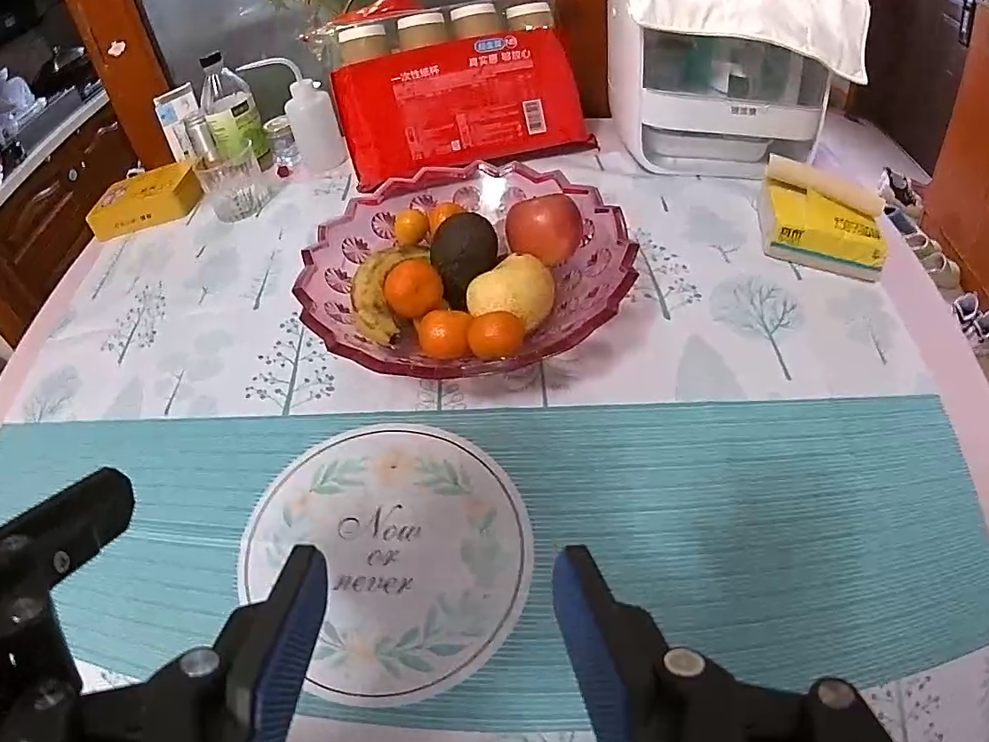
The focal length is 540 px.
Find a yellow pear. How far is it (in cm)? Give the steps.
Location: (518, 286)
Opposite edges: (476, 277), (553, 302)
Size in pixels = sqrt((553 - 476)**2 + (302 - 277)**2) = 81 px
Actual size ~ 6.2 cm
Depth = focal length * actual size / size in pixels = 540 * 6.2 / 81 = 41.3 cm
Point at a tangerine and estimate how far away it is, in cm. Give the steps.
Location: (410, 286)
Opposite edges: (387, 303), (438, 273)
Size in pixels = sqrt((438 - 387)**2 + (303 - 273)**2) = 59 px
Actual size ~ 4.6 cm
Depth = focal length * actual size / size in pixels = 540 * 4.6 / 59 = 42.1 cm
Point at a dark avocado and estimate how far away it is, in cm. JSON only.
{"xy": [464, 243], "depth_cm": 43.3}
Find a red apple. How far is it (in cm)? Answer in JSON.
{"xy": [543, 227], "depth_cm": 41.5}
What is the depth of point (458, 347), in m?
0.40
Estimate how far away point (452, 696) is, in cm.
29.4
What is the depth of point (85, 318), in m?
0.58
